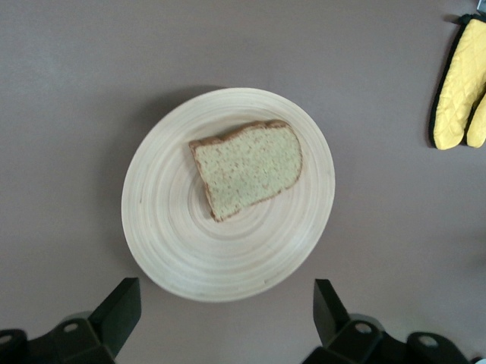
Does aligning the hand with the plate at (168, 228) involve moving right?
No.

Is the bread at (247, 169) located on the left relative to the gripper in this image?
No.

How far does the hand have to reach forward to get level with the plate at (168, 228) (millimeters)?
226 millimeters.

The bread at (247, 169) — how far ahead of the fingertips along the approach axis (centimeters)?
23.5 centimeters.

